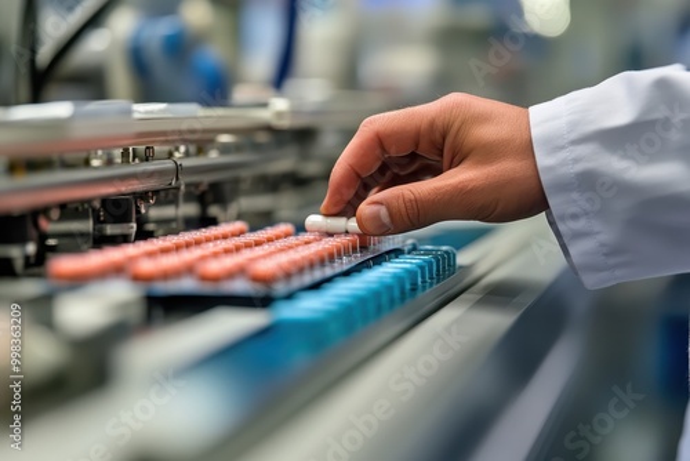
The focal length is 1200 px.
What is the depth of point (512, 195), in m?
0.66
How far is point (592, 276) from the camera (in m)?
0.69
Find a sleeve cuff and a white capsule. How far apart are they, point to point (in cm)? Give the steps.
Sleeve cuff: pixel (567, 193), depth ≈ 66.3 cm
White capsule: pixel (326, 224), depth ≈ 66.7 cm
Difference in the image plane ≈ 13.5 cm
Depth difference = 66.7 - 66.3 = 0.4 cm
Distance = √(difference in the image plane² + depth difference²) = √(13.5² + 0.4²) = 13.5 cm
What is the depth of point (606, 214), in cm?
66.7
